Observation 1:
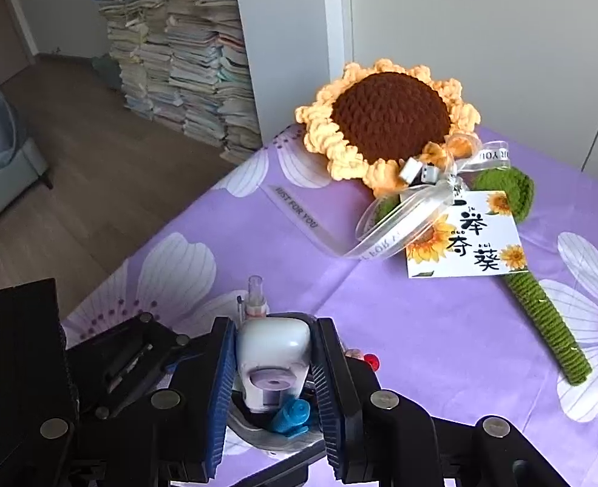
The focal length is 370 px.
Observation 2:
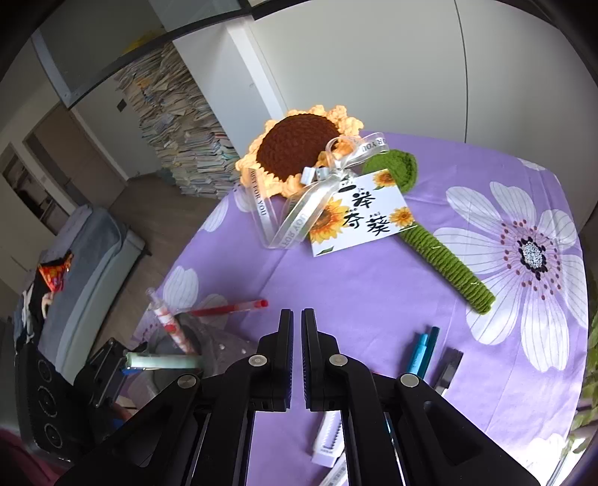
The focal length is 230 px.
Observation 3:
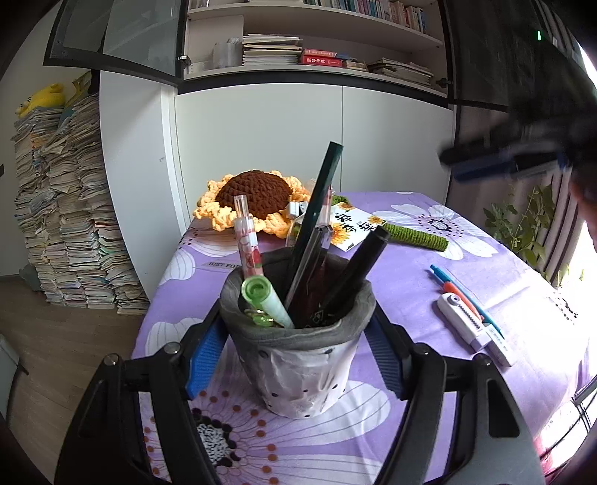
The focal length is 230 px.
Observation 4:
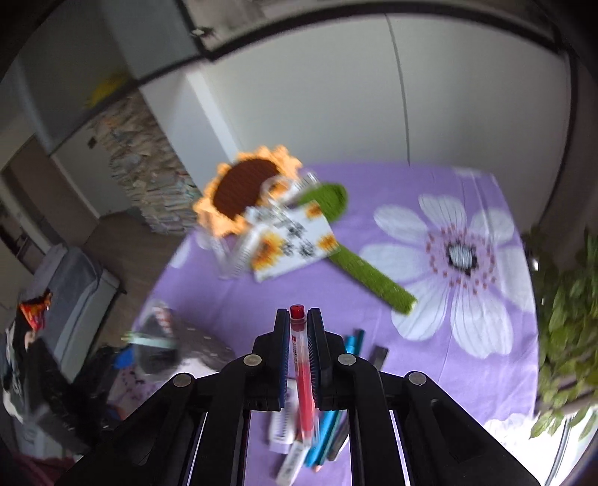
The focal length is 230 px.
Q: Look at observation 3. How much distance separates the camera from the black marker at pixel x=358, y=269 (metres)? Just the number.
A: 0.091
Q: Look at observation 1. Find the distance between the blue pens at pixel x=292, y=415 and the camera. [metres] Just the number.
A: 0.130
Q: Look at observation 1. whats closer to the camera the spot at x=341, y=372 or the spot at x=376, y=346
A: spot at x=341, y=372
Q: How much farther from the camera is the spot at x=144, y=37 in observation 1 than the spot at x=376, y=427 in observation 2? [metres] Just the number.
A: 1.087
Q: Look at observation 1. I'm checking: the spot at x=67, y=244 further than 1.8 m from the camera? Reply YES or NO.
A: NO
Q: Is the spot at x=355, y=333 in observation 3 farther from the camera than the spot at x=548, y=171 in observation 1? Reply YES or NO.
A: NO
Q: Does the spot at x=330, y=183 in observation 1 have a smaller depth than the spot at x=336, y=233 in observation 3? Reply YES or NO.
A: NO
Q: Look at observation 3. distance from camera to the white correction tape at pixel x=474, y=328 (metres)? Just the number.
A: 0.160
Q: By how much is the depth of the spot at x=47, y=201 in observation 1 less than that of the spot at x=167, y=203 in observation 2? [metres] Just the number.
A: 0.436
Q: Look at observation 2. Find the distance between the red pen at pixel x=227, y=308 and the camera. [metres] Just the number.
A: 0.252
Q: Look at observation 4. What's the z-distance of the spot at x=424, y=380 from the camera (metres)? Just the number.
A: 0.062
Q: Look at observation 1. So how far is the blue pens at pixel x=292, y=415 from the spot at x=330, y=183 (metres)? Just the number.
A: 0.298
